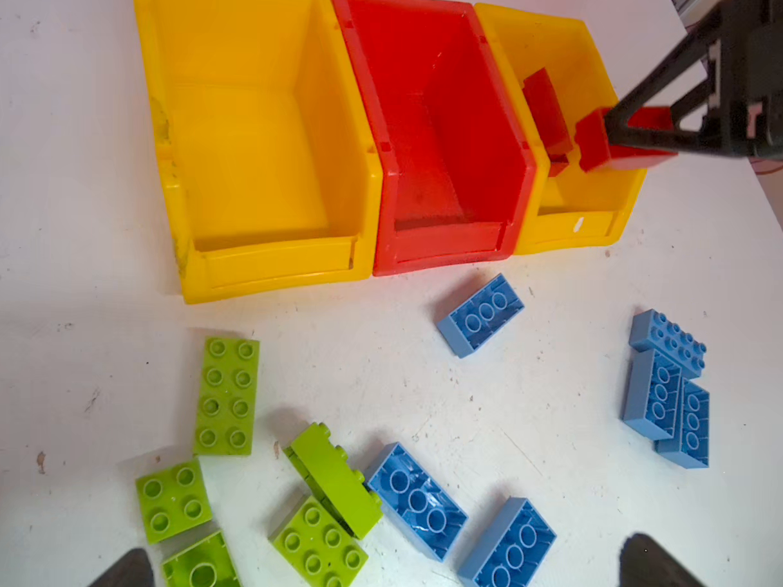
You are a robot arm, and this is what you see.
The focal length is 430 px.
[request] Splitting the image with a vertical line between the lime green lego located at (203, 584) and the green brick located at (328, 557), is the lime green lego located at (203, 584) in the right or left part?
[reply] left
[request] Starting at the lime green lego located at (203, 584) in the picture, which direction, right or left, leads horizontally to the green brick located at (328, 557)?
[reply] right
